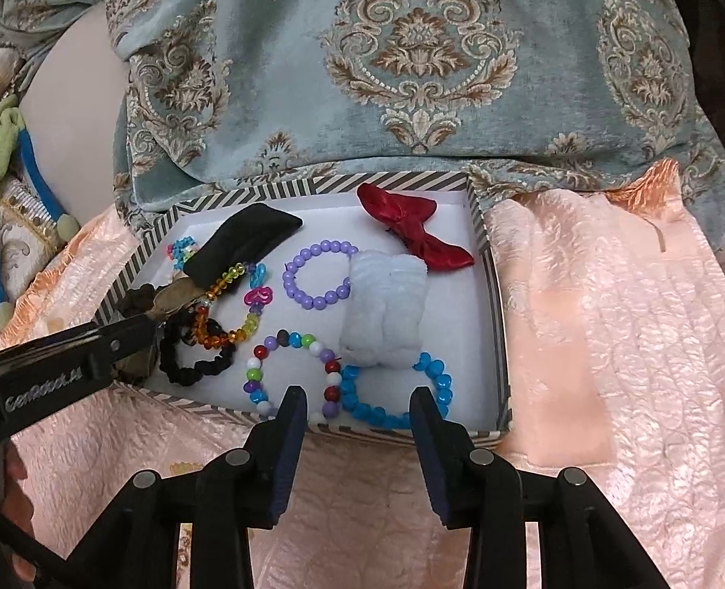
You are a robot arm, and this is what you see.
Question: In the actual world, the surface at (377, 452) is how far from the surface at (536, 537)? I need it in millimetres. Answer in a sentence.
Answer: The estimated distance from the surface at (536, 537) to the surface at (377, 452) is 98 mm.

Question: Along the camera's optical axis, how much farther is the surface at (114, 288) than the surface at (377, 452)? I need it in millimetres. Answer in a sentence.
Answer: The additional distance from the camera to the surface at (114, 288), beyond the surface at (377, 452), is 94 mm.

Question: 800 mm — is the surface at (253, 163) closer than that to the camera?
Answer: Yes.

